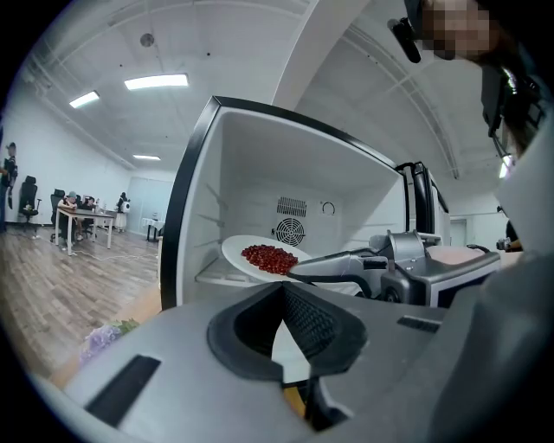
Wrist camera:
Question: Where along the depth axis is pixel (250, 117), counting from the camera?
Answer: Approx. 149 millimetres

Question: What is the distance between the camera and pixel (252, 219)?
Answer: Approx. 334 millimetres

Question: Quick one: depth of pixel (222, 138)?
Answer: Approx. 162 millimetres

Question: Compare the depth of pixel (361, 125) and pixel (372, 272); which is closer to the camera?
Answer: Pixel (372, 272)

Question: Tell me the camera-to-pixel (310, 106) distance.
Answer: Approx. 2030 millimetres

